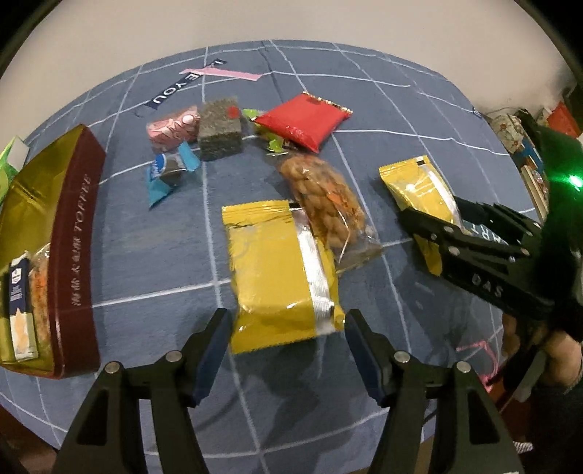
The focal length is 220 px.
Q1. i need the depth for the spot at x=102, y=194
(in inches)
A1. 6.1

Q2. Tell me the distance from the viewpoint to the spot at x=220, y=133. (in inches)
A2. 6.1

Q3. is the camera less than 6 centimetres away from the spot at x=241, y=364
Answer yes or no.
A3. No.

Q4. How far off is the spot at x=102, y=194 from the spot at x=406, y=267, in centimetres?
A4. 28.2

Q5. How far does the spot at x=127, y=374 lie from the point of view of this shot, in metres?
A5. 0.061

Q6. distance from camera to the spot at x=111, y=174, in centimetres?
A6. 16.3

